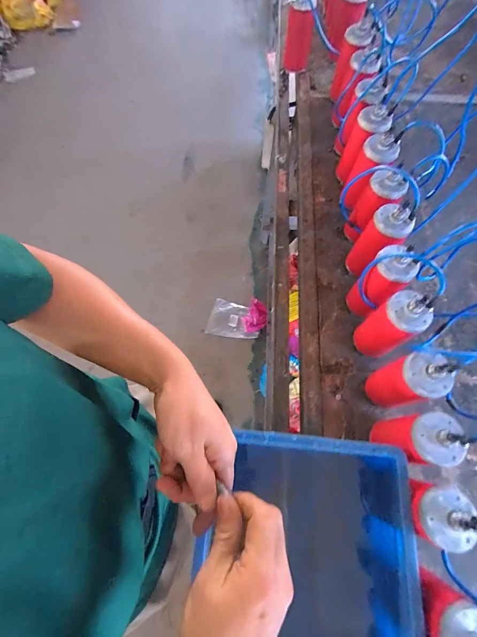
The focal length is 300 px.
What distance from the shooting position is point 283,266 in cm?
71.1

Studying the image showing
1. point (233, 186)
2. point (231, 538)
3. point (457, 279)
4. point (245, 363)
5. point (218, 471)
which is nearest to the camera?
point (231, 538)

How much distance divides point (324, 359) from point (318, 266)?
0.222 m

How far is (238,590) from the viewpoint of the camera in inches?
9.04

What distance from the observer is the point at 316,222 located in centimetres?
79.5

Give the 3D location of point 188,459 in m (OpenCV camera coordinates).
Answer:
(-0.047, 0.132, 0.287)

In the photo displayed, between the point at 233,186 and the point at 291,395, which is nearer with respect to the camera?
the point at 291,395

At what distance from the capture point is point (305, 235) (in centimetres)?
75.7

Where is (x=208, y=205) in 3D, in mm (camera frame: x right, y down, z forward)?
(-171, -636, 1721)

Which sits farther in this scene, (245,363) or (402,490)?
(245,363)

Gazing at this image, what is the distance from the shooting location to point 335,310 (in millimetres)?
702

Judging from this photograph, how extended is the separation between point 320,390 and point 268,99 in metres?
2.066

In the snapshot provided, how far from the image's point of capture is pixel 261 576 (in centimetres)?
22.9

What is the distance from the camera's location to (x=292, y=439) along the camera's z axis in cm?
46.7

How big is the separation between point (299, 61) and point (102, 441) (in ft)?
4.225

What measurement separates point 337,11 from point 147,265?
1519mm

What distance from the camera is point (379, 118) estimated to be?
26.97 inches

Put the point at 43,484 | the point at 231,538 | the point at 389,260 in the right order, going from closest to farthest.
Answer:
the point at 43,484 < the point at 231,538 < the point at 389,260

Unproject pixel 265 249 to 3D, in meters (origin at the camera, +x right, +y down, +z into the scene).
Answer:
(0.145, -0.369, 1.638)

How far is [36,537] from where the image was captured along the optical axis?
212 millimetres

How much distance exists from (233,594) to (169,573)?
14.55 inches

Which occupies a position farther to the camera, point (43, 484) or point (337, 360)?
point (337, 360)

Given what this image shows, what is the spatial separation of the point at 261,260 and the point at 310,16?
953 millimetres
